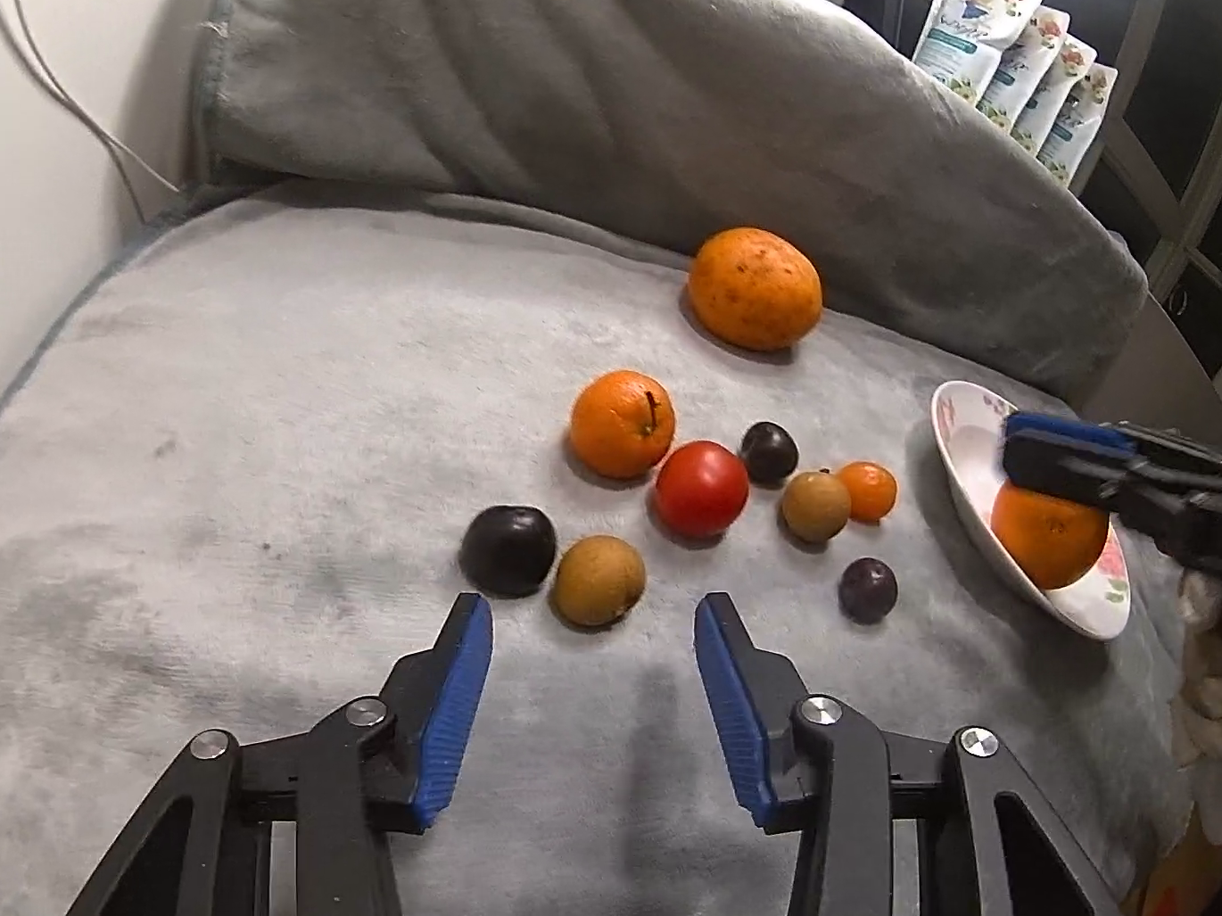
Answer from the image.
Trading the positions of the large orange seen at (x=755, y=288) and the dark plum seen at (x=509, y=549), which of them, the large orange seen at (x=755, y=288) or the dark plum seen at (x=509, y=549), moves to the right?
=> the dark plum
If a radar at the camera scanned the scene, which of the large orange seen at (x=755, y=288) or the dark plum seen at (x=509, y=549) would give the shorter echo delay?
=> the dark plum
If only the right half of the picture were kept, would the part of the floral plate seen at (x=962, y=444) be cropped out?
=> no
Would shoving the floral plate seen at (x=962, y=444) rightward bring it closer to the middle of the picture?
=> no
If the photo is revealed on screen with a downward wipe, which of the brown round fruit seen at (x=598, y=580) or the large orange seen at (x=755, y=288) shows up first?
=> the large orange
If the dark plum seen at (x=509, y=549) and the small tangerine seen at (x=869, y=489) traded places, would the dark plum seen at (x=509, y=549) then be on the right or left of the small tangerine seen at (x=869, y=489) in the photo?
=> right
